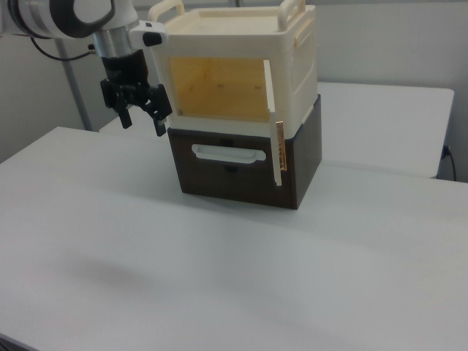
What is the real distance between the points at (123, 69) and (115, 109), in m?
0.123
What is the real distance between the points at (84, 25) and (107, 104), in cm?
24.7
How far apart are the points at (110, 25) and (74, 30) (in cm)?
8.5
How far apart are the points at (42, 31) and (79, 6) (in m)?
0.079
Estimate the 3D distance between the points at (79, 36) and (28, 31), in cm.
9.2
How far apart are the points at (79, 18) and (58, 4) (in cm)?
3.3
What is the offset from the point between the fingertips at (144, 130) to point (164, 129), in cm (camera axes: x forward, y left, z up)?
-3.2, -4.7, 0.0
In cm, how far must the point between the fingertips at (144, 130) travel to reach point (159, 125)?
5.9
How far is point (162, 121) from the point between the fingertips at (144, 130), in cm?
6.1
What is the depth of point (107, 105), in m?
0.897
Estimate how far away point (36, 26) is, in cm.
67.7
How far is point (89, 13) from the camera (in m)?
0.665
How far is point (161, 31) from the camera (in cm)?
77.3
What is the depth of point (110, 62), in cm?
78.4
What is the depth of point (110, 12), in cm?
69.6
